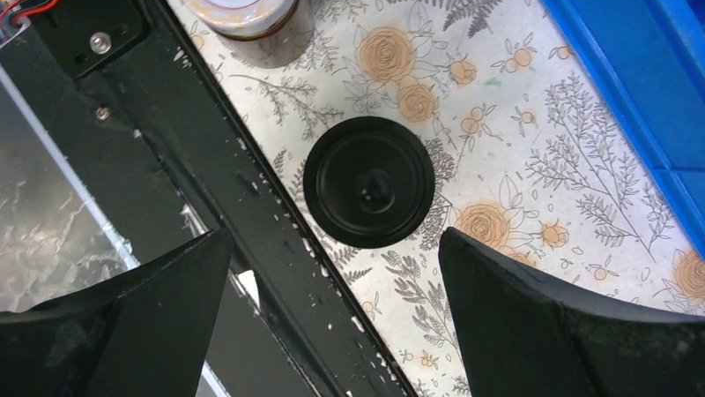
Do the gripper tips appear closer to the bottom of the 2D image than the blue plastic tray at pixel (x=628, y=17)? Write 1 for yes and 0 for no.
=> 1
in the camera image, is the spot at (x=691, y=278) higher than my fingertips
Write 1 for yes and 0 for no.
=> 0
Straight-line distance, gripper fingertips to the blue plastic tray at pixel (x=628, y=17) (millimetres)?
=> 211
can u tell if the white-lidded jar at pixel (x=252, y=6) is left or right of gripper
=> left
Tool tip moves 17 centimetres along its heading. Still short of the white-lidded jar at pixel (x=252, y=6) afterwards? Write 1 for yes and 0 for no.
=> 0
